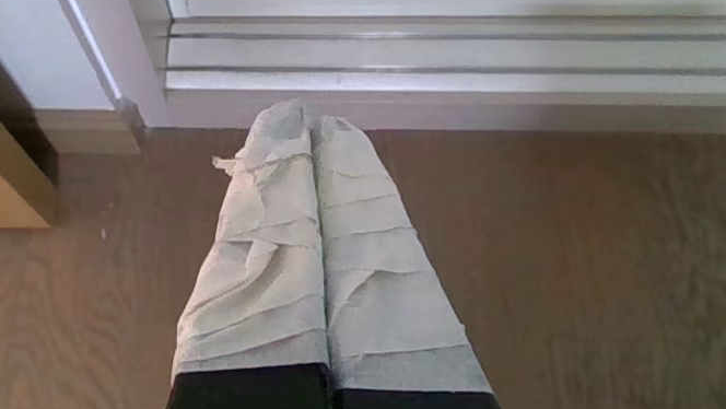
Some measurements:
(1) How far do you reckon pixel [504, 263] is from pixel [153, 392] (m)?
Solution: 0.356 meters.
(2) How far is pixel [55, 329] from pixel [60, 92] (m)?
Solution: 0.230 meters.
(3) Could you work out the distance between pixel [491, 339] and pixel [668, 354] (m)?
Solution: 0.157 meters.
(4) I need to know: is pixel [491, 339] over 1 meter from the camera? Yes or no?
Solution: No.
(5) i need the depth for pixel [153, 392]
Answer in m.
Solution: 0.645 meters.
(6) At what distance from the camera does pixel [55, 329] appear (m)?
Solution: 0.658 meters.
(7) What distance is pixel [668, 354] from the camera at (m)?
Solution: 0.709 meters.
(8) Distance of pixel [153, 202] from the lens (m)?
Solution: 0.712 meters.
